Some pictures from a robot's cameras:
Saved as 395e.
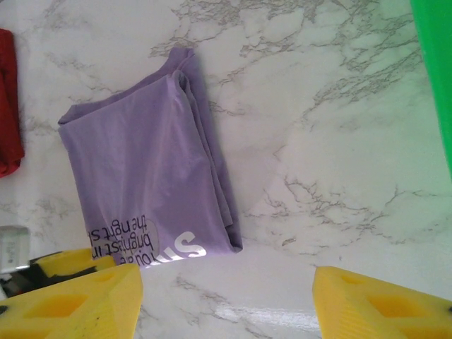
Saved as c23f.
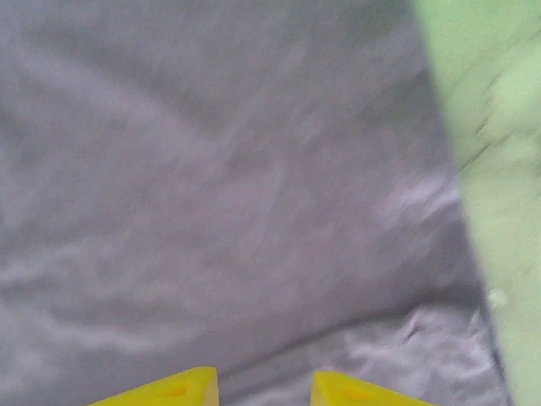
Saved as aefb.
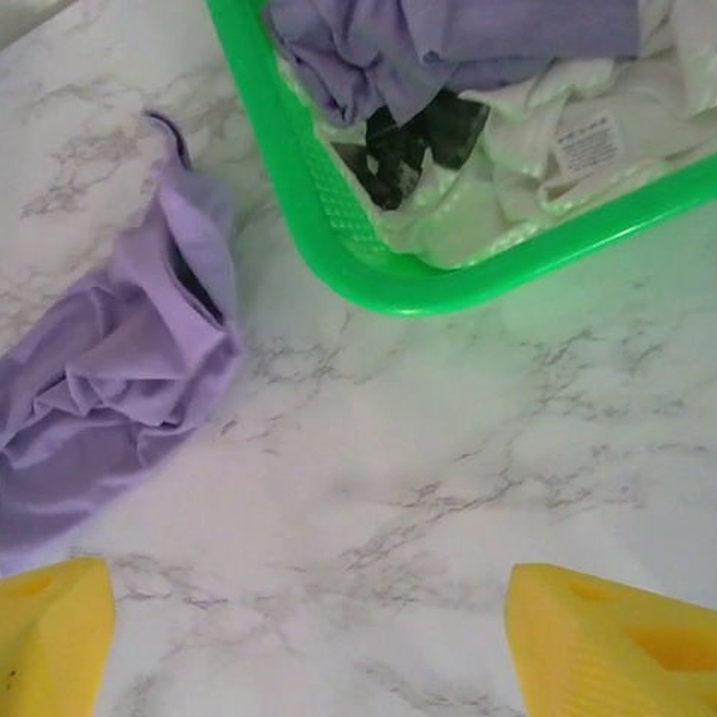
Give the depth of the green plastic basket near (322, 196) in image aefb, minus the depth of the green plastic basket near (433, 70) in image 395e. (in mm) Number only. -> 149
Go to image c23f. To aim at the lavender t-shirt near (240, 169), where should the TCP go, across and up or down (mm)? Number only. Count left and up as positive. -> +10, +15
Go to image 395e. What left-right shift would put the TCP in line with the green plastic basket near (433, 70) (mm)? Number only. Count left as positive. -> -102
